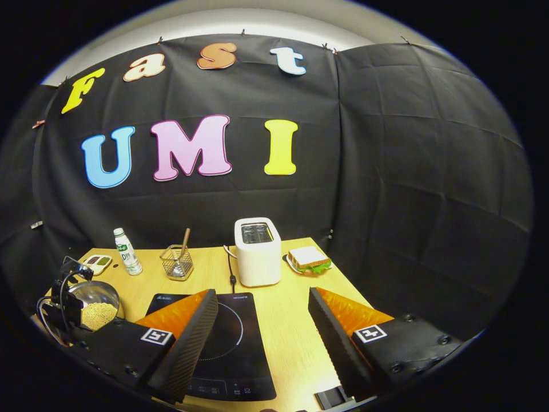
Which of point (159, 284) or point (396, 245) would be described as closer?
point (159, 284)

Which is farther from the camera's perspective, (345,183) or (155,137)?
(345,183)

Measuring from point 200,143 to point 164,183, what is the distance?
0.913ft

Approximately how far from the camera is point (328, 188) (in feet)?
3.406

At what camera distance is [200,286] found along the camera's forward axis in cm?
50.0

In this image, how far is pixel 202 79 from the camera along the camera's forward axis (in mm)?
653

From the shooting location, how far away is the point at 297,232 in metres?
1.047

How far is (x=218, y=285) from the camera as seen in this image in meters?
0.511

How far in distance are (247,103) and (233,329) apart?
3.265 feet

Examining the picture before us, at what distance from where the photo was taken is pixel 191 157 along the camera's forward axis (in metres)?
0.757

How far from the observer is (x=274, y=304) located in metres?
0.435

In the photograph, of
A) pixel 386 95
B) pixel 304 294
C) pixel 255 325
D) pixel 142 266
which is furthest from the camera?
pixel 386 95

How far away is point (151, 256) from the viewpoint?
65.1cm

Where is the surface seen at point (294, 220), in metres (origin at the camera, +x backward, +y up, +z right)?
(-1.018, -0.093, 0.112)

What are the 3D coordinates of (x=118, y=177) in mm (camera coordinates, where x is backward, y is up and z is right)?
(-640, 171, -761)

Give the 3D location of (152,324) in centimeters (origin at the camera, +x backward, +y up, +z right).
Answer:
(-6.7, -7.9, -7.0)

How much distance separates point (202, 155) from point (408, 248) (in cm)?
111.6

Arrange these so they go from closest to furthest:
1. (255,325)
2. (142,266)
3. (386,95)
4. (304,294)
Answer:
(255,325)
(304,294)
(142,266)
(386,95)

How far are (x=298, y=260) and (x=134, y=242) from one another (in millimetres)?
856

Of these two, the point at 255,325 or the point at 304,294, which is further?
the point at 304,294

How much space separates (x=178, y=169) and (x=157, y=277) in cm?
54.8

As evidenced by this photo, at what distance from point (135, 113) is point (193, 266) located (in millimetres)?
869

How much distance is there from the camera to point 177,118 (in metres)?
0.678
